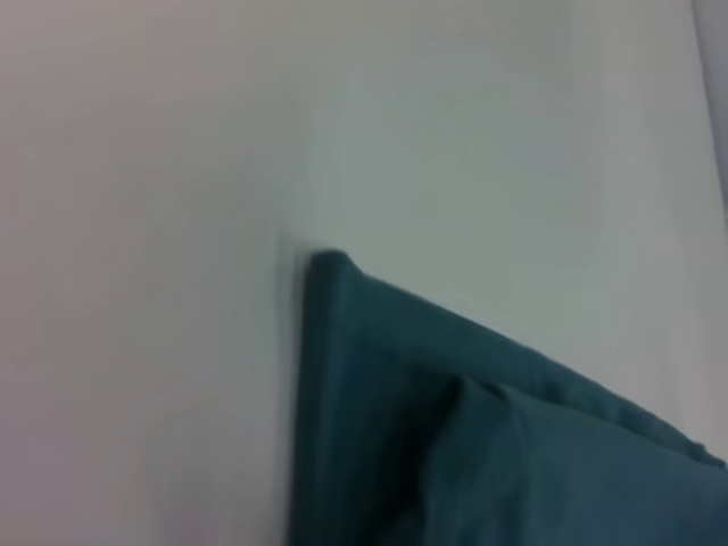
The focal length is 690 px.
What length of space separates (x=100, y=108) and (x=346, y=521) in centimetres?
13.0

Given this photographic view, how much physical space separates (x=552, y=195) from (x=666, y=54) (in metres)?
0.557

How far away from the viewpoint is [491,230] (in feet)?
1.064

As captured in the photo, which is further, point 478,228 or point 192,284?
point 478,228

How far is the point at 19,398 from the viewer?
133 millimetres

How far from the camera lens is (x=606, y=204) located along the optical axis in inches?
19.30

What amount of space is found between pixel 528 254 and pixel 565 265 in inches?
2.06

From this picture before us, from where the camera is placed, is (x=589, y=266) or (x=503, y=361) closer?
(x=503, y=361)

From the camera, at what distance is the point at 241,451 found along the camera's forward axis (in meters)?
0.175

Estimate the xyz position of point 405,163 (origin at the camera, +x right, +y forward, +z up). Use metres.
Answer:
(0.019, 0.272, 0.045)

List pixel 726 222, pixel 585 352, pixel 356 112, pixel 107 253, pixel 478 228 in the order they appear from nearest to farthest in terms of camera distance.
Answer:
1. pixel 107 253
2. pixel 356 112
3. pixel 478 228
4. pixel 585 352
5. pixel 726 222

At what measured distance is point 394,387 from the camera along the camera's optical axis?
0.766ft

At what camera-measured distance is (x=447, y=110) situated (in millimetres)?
313

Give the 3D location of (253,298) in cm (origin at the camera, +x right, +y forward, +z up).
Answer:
(-2.8, 18.9, -0.6)

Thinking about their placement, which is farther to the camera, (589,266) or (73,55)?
(589,266)

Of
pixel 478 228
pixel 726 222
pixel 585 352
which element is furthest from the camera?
pixel 726 222

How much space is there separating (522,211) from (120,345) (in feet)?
0.831

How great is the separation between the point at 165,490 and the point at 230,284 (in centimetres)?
5.4

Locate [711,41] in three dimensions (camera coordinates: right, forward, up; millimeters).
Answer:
(554, 1092, 369)

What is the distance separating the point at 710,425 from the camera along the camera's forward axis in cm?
61.3

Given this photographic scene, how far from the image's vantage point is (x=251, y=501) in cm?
17.5

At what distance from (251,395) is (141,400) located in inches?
1.33

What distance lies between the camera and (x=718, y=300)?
2.589 feet
